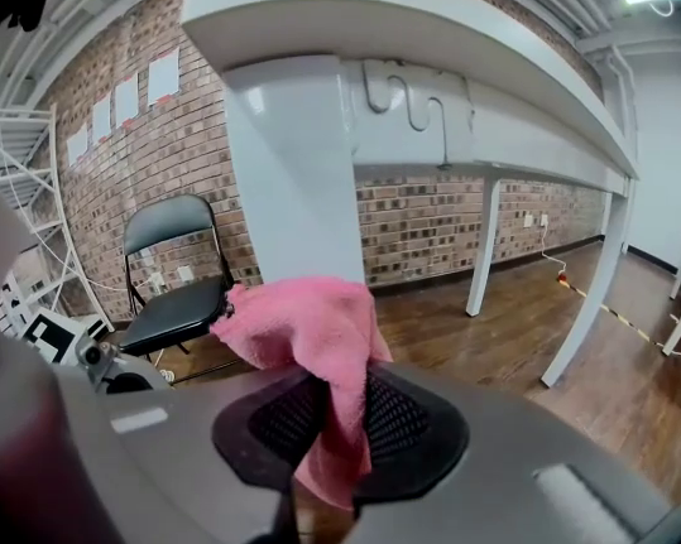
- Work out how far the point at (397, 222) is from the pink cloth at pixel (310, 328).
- Looks like 98.4 cm.
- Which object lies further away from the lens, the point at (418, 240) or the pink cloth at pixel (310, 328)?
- The point at (418, 240) lies farther out.
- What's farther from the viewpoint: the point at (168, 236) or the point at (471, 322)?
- The point at (471, 322) is farther.
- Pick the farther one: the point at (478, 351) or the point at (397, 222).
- The point at (397, 222) is farther.
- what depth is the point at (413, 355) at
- Looks like 74.4 cm.
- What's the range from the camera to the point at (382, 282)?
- Somewhere near 111.1 cm.
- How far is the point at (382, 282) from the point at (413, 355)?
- I'd say 47.4 cm.
